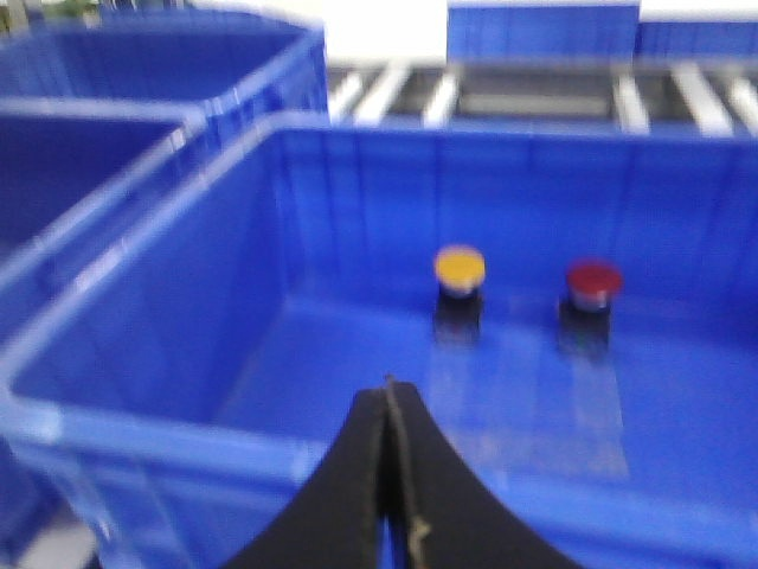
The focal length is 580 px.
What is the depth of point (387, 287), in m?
0.49
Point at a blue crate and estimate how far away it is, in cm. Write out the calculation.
Pixel: (590, 30)
Endpoints: (448, 30), (635, 30)
Size in pixels = 635 − 448 = 187 px
Physical size ≈ 30.9 cm
Distance from the camera = focal length × physical size ÷ size in pixels = 580 × 30.9 ÷ 187 = 95.8 cm
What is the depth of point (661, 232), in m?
0.42
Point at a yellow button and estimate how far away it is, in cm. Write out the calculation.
Pixel: (458, 263)
Endpoints: (435, 269), (485, 269)
Size in pixels = 485 − 435 = 50 px
Physical size ≈ 3.4 cm
Distance from the camera = focal length × physical size ÷ size in pixels = 580 × 3.4 ÷ 50 = 39.4 cm
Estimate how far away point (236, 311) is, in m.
0.41
